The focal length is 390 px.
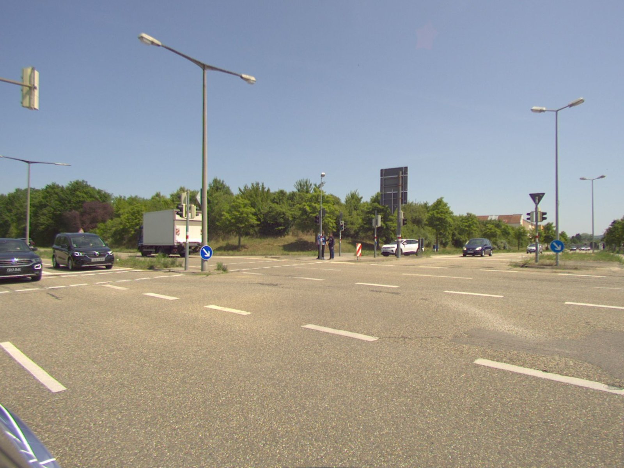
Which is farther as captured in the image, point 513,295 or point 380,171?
point 380,171

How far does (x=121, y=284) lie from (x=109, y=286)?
0.57m

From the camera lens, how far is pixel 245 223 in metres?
44.8

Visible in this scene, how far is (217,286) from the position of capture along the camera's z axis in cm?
1221

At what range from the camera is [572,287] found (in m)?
10.9

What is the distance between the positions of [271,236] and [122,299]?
130 ft

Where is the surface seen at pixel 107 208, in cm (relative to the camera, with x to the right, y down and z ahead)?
(-3666, -443, 7105)

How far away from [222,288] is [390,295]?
4.89 metres

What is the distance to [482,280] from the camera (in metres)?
12.7

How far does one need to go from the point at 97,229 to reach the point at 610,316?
247 feet

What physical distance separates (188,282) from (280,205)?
37.1 meters

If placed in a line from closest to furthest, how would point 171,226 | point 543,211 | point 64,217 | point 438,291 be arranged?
point 438,291, point 543,211, point 171,226, point 64,217

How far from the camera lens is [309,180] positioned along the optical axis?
57537 mm

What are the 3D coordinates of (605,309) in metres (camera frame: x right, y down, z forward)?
(5.79, 1.44, 7.47)

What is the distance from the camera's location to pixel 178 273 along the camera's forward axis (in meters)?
16.7

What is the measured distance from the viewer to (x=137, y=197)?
81031 mm

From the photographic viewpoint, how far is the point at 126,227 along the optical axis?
179 feet

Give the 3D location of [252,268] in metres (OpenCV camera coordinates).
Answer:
(-2.96, 1.68, 19.55)

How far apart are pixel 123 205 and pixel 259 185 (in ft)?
105

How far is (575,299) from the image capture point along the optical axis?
8.74 m

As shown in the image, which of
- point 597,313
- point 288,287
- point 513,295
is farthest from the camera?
point 288,287

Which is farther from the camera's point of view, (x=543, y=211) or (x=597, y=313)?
(x=543, y=211)

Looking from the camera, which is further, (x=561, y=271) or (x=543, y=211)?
(x=543, y=211)
